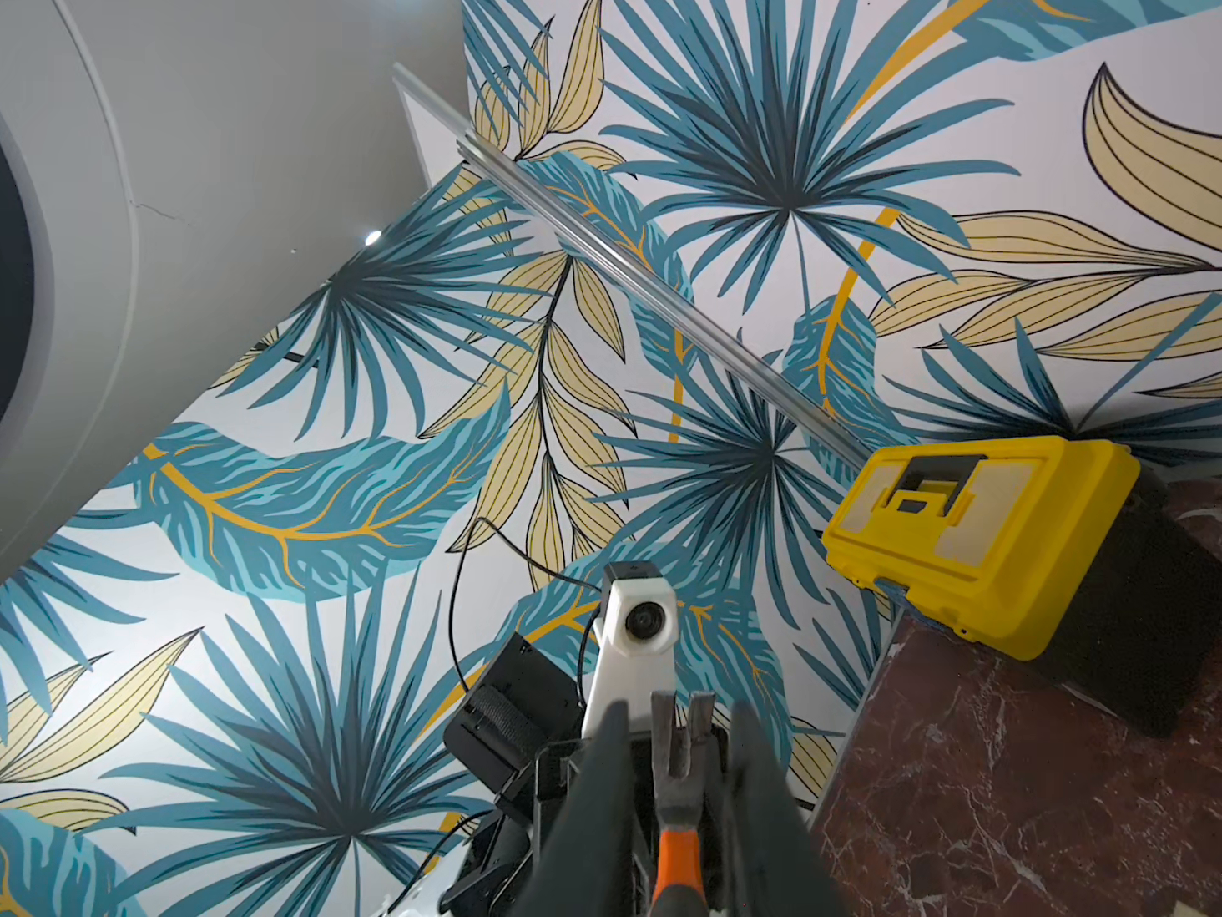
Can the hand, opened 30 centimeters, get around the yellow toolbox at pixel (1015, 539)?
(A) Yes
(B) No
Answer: A
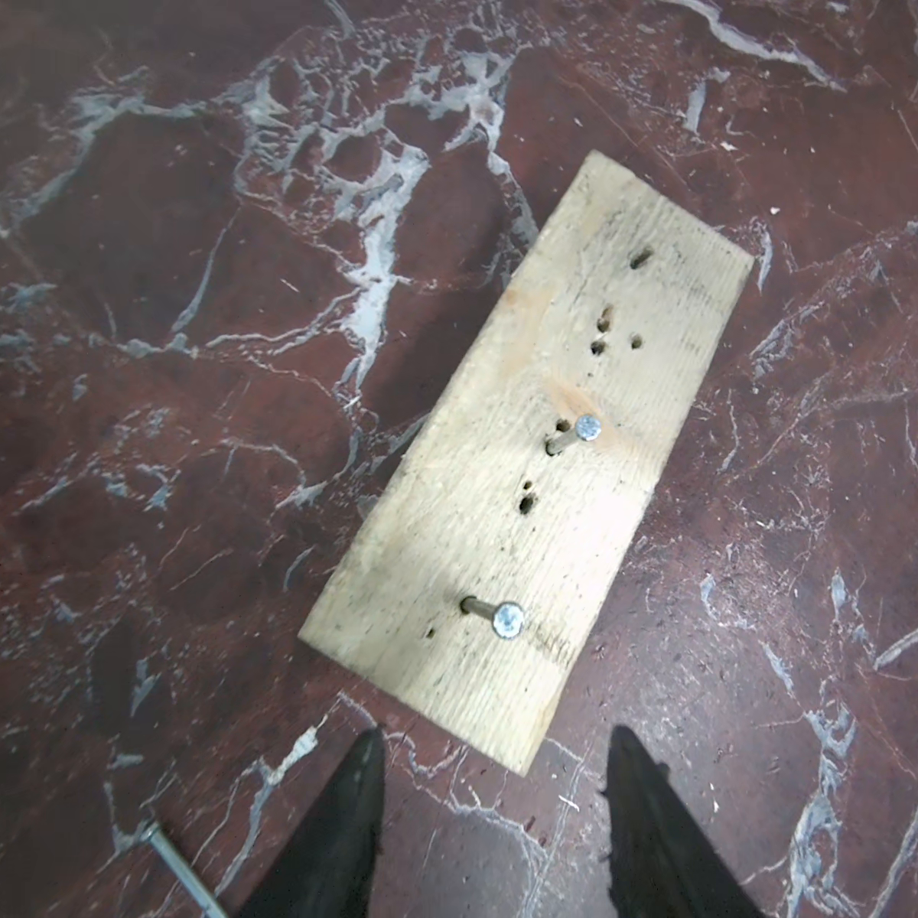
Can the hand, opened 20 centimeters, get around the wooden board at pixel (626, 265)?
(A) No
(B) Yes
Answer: B
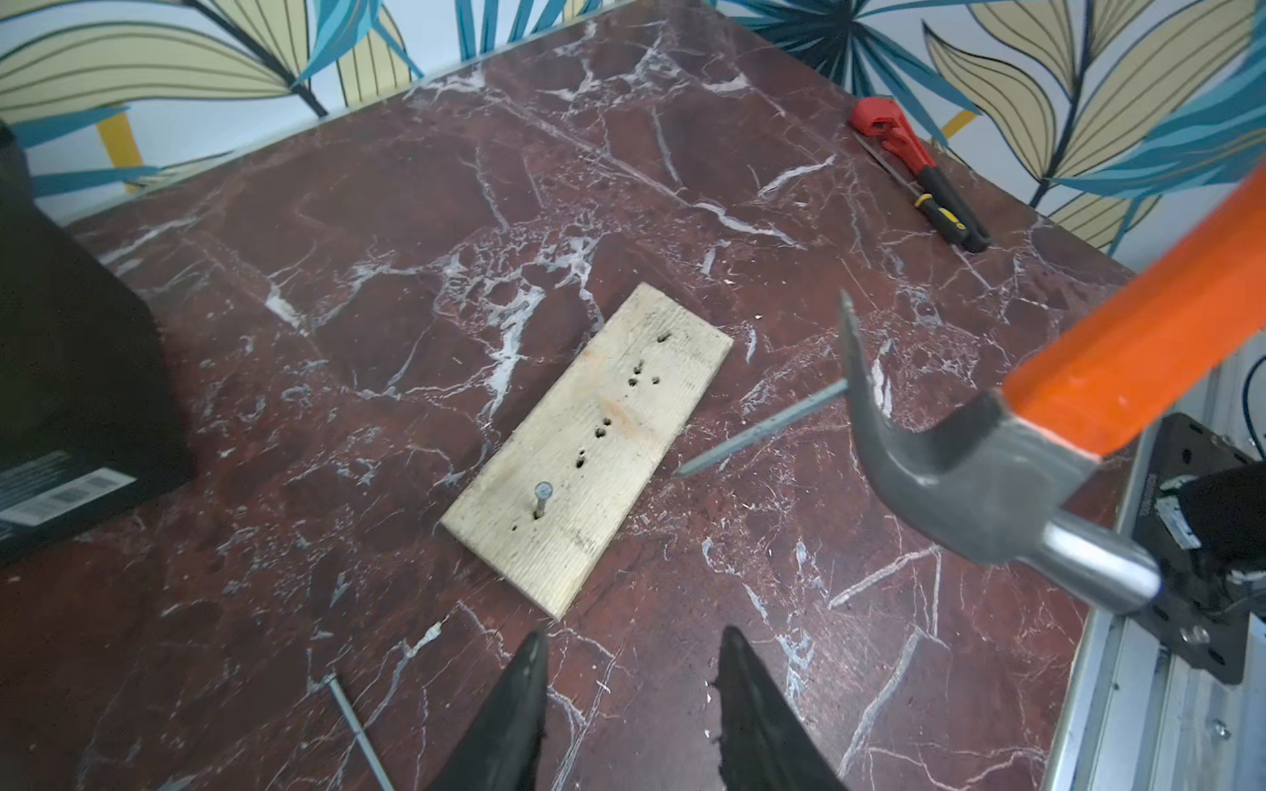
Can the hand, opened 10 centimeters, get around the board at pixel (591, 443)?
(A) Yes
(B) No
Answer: A
